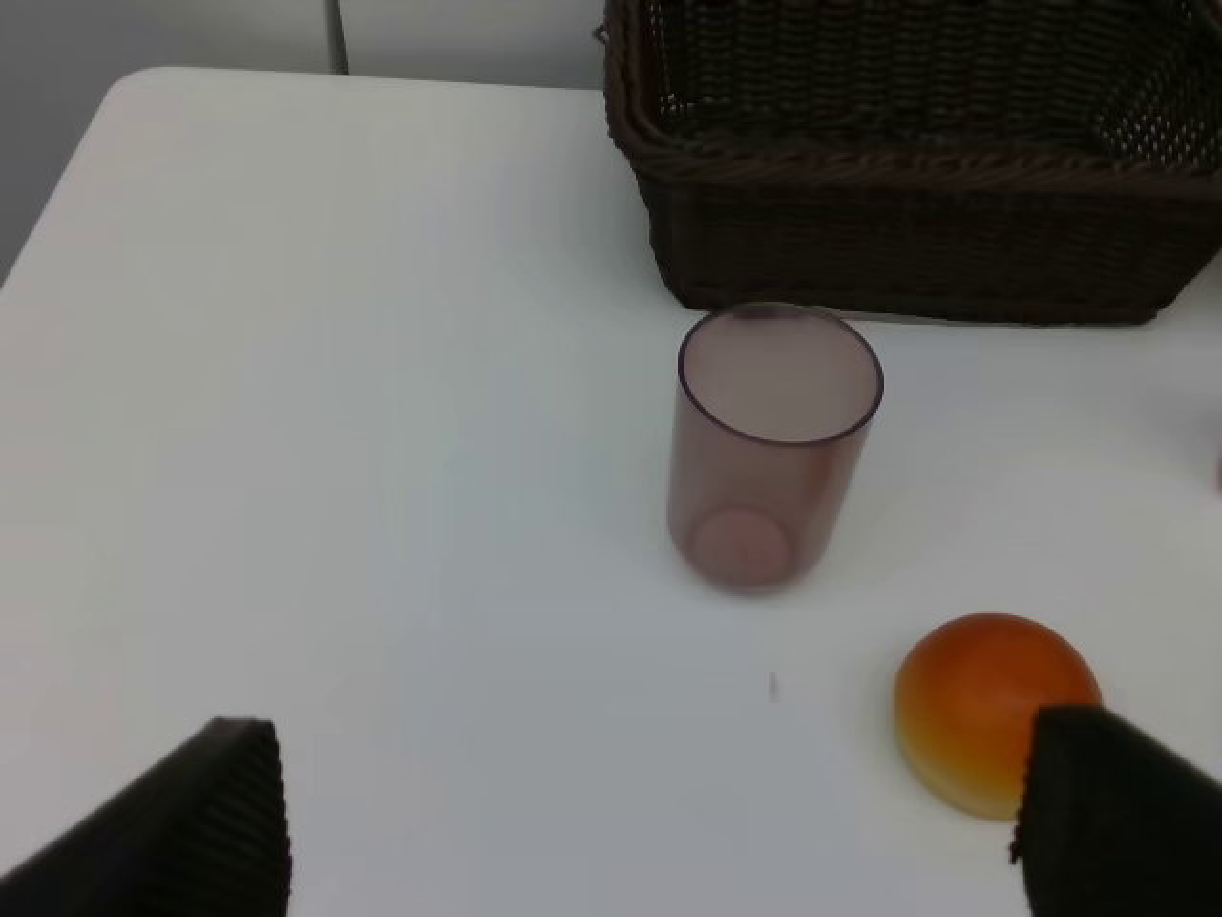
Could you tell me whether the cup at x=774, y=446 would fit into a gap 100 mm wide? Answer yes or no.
yes
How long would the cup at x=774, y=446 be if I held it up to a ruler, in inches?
approx. 4.3 in
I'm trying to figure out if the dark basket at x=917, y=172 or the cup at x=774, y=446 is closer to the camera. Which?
the cup
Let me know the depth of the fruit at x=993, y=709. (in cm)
approx. 38.2 cm
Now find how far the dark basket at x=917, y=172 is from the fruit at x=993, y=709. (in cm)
approx. 21.1 cm
